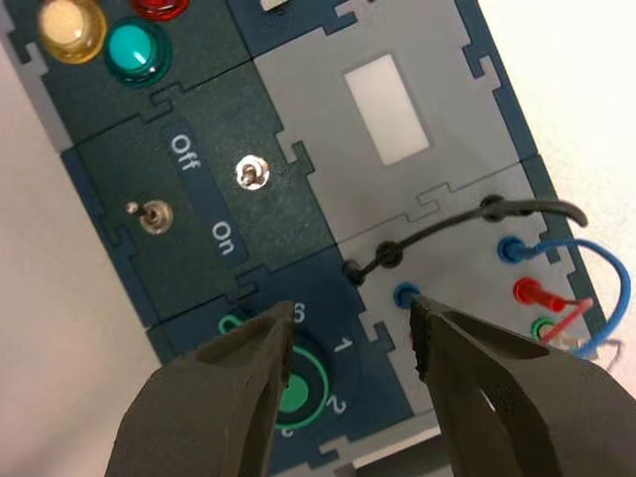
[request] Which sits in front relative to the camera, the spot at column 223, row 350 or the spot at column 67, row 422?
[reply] the spot at column 223, row 350
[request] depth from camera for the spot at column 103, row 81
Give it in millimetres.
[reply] 211 mm
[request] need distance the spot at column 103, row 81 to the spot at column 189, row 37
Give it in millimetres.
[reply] 48 mm
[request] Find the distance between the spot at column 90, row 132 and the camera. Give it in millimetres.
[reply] 214 mm
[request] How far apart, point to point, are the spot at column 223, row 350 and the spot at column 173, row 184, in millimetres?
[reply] 140 mm
